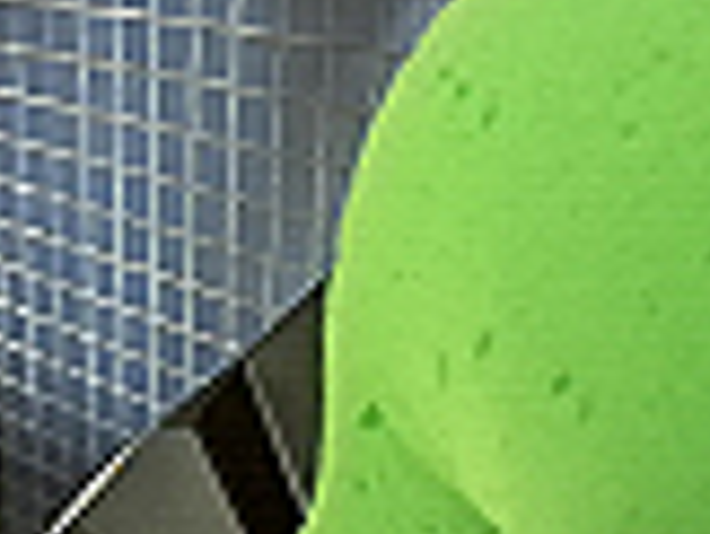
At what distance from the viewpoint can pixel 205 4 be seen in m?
0.746

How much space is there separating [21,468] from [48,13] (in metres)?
0.603

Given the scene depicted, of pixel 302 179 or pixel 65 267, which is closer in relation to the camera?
pixel 302 179

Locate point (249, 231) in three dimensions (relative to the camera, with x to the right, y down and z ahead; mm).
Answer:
(-98, -34, 772)

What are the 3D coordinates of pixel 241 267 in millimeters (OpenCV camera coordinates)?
(-108, 0, 788)

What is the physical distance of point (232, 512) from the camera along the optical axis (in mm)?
435

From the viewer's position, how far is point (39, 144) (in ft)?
3.097

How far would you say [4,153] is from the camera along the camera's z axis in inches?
38.90

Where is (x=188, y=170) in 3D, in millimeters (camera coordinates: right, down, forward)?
(-162, -97, 806)

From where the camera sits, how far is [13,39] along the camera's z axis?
0.933 meters

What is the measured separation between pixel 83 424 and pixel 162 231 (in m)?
0.309

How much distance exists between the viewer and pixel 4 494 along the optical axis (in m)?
1.162

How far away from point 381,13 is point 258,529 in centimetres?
40.9

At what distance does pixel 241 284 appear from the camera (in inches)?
31.22

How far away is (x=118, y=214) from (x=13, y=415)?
0.386 meters

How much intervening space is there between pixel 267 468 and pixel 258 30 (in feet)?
1.377

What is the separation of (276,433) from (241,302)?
1.131 ft

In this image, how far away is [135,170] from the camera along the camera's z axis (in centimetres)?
85.3

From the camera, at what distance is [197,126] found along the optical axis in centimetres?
78.7
